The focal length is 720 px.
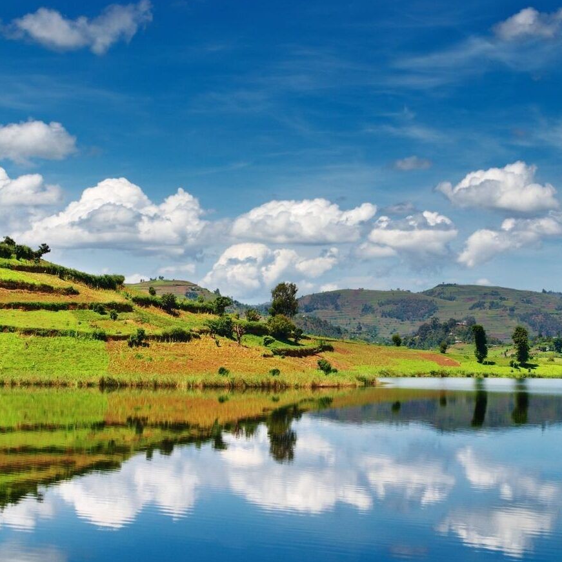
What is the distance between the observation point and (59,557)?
90.0 feet

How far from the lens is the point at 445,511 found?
117 feet

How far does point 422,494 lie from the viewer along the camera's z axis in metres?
39.4

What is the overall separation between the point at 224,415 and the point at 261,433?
1130 centimetres

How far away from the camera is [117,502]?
3554cm

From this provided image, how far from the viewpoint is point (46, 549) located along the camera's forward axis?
93.1 feet

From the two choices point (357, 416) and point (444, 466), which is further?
point (357, 416)

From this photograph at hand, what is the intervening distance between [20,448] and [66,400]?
3061 cm

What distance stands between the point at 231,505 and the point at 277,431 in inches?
1058

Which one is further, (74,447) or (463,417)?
(463,417)

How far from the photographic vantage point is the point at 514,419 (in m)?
77.3

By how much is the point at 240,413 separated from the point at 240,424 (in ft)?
28.6

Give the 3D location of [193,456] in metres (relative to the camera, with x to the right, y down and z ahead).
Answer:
(-5.88, 11.87, 48.81)

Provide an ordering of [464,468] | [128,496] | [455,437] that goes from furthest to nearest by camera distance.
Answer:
[455,437], [464,468], [128,496]

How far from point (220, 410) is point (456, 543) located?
47.3m

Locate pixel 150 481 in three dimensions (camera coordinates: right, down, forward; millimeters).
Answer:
(-7287, 11195, 40413)

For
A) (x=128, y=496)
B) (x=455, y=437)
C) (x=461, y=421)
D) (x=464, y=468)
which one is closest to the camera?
(x=128, y=496)

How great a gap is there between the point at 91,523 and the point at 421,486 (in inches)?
749

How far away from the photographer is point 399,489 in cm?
4049

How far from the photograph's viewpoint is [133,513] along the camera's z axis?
33.7 m

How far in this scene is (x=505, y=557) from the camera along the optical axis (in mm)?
28608

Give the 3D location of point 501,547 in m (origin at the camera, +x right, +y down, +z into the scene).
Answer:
(9.15, 11.06, 29.89)

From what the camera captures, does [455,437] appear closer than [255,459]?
No
